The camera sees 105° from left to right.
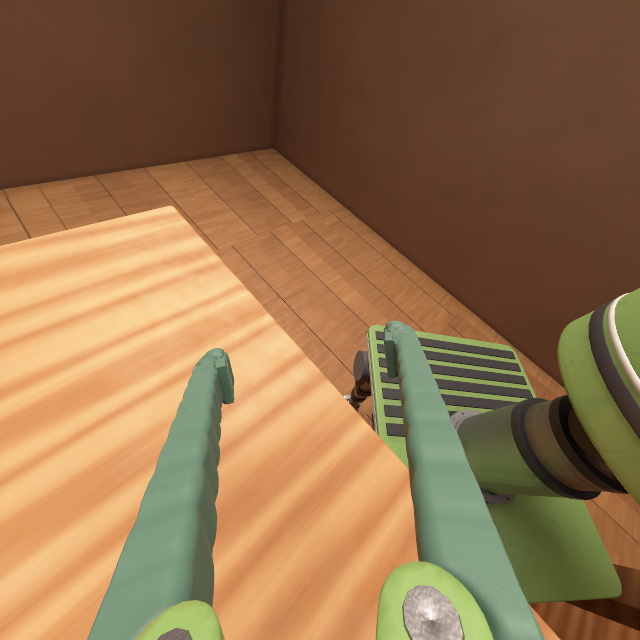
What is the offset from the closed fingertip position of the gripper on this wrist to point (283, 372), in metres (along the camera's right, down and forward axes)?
(-0.040, 0.041, 0.112)

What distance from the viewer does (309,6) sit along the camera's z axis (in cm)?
144.9

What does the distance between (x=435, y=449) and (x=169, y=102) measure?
7.261 feet

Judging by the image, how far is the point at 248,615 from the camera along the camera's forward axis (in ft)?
0.71

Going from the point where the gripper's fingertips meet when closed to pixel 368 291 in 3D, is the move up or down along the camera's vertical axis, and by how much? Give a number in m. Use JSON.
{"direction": "up", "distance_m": 0.210}

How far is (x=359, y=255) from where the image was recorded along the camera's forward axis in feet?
5.56

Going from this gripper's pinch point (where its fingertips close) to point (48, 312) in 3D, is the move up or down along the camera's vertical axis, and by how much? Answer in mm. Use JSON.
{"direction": "up", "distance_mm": 42}

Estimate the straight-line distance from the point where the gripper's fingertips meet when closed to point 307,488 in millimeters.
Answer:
165

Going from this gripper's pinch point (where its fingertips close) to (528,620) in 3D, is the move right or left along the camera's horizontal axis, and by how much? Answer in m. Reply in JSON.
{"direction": "right", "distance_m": 0.047}

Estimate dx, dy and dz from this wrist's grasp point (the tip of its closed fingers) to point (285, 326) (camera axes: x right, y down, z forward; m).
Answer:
(-0.166, 0.001, 1.024)

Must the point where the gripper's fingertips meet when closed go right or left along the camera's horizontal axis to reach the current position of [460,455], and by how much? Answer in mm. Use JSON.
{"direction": "right", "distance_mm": 56}

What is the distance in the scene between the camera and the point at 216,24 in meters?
1.41

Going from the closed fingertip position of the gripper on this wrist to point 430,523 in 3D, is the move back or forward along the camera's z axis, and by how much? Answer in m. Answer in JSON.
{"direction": "back", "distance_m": 0.171}

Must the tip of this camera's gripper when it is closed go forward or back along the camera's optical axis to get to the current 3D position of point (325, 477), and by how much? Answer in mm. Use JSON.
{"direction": "forward", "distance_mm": 56}

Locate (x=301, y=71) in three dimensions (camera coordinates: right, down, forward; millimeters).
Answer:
(-127, -1702, 1679)

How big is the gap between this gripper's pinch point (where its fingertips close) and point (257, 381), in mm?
132

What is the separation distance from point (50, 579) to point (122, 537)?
5.0 centimetres

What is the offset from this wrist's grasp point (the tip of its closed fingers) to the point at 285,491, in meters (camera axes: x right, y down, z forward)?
(-0.027, 0.157, 0.040)

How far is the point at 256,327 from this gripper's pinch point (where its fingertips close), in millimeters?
166

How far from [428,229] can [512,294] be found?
627 millimetres
